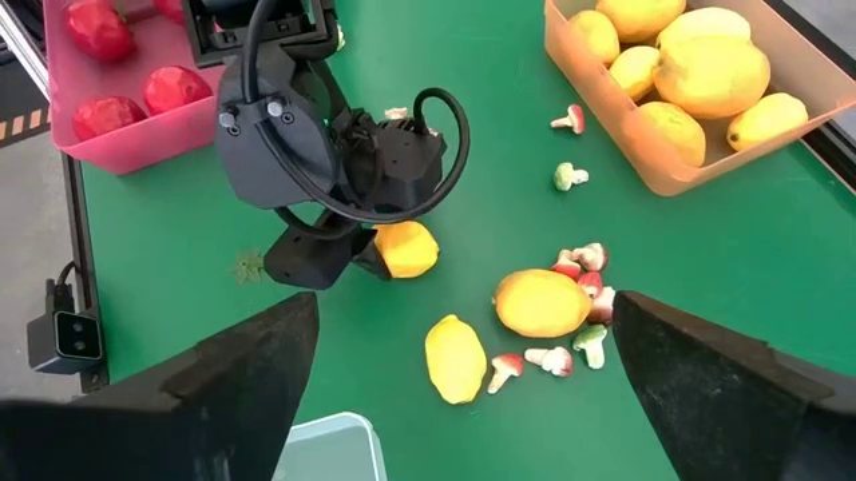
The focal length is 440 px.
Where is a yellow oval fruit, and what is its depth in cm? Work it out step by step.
Position in the image: (777, 114)
Opposite edges: (757, 103), (772, 137)
Size in pixels = √((772 - 757)² + (137 - 103)²) = 37 px
Actual size ≈ 3.7 cm
Depth = focal length · actual size / size in pixels = 440 · 3.7 / 37 = 44.0 cm
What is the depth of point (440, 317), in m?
0.40
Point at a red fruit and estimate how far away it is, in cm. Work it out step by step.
Position in the image: (177, 87)
Opposite edges: (143, 97), (200, 76)
Size in pixels = √((200 - 143)² + (97 - 76)²) = 61 px
Actual size ≈ 6.1 cm
Depth = focal length · actual size / size in pixels = 440 · 6.1 / 61 = 44.0 cm
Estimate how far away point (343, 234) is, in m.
0.31
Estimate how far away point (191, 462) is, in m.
0.06
